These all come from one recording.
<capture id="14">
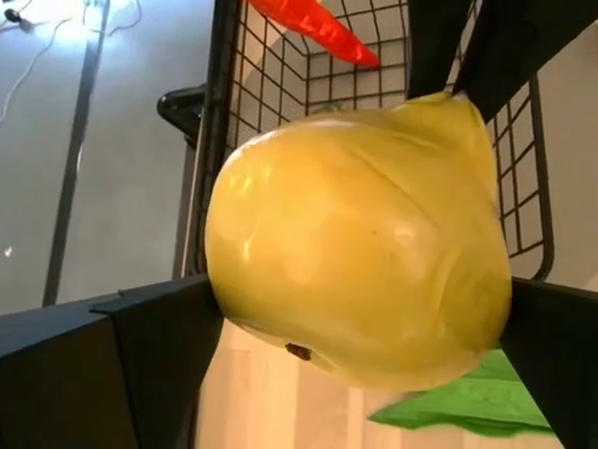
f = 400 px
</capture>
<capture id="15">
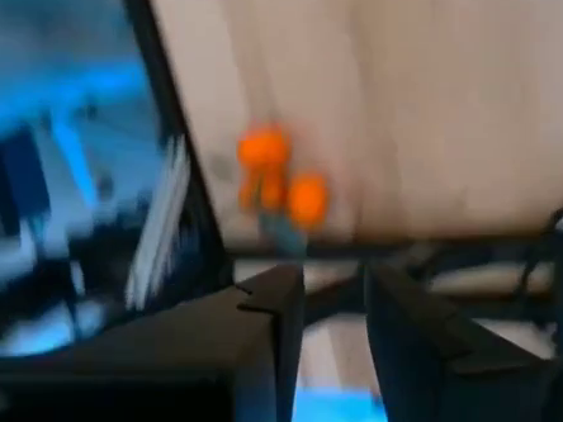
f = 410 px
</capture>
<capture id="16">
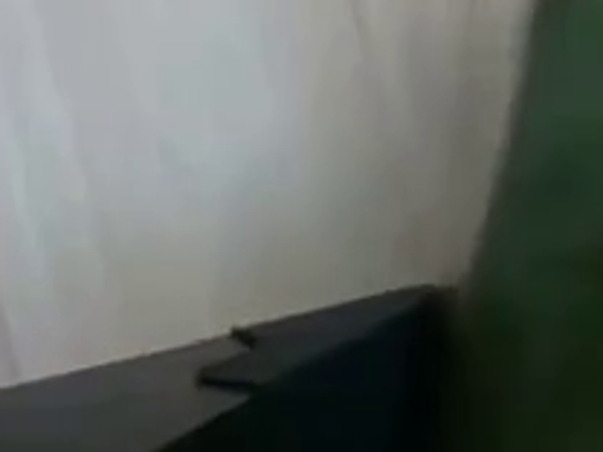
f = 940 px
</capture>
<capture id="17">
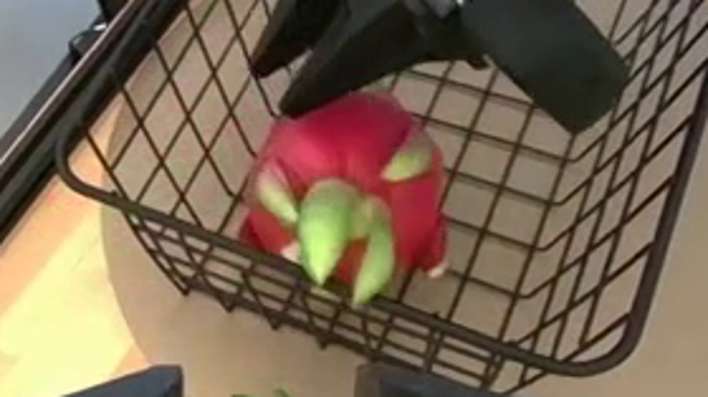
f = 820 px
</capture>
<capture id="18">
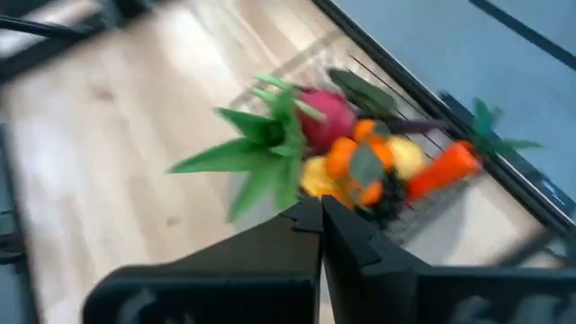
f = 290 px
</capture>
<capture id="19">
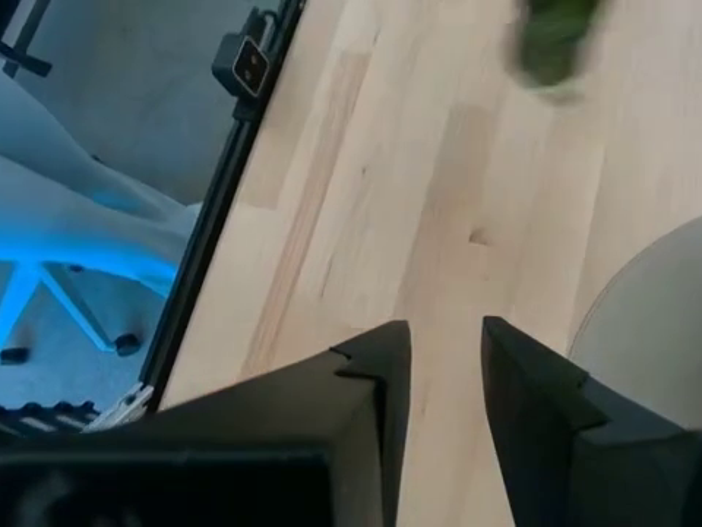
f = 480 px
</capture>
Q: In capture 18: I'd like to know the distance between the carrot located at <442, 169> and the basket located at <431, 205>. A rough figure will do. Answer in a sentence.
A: The distance of the carrot located at <442, 169> from the basket located at <431, 205> is about 10 cm.
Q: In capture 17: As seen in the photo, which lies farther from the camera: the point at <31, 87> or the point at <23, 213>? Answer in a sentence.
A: Of the point at <31, 87> and the point at <23, 213>, the one farther from the camera is the point at <31, 87>.
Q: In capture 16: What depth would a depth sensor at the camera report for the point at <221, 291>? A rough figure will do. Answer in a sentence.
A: The distance from the camera to the point at <221, 291> comes out to 12 cm.
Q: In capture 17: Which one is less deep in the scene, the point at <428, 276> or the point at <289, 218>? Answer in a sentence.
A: The nearer to the camera, of the point at <428, 276> and the point at <289, 218>, is the point at <289, 218>.
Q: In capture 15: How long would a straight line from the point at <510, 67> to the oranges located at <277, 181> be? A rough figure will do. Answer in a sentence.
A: The distance separating the point at <510, 67> and the oranges located at <277, 181> is roughly 19 cm.
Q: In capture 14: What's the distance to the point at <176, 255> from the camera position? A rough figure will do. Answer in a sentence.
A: Judging by eye, the point at <176, 255> is 41 cm from the camera.
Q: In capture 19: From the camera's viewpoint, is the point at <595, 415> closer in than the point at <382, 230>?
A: Yes
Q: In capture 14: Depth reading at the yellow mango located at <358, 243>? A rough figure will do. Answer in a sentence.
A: The yellow mango located at <358, 243> lies at roughly 8 cm from the camera.
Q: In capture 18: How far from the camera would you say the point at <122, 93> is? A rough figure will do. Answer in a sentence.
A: The picture puts the point at <122, 93> at a depth of 64 cm.
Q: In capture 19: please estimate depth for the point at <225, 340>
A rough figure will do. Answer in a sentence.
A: The distance between the lens and the point at <225, 340> is 45 cm.
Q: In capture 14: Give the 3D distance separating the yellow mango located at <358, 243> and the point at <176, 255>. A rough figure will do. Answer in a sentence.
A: The point at <176, 255> lies at a distance from the yellow mango located at <358, 243> of about 36 cm.
